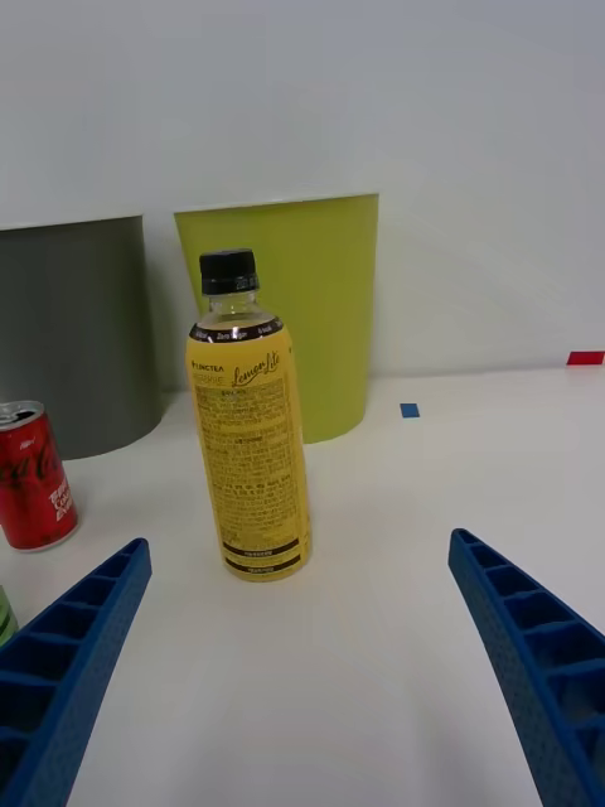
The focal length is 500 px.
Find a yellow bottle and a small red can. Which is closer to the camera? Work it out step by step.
Yellow bottle: at (250, 435), depth ≈ 28.4 cm
Small red can: at (30, 492), depth ≈ 35.4 cm
Depths: 28.4 < 35.4
Closer: yellow bottle
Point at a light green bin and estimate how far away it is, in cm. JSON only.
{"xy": [309, 304], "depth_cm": 43.9}
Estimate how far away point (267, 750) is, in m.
0.228
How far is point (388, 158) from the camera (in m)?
0.542
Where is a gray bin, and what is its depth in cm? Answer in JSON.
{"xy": [78, 330], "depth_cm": 45.9}
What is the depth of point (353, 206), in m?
0.416
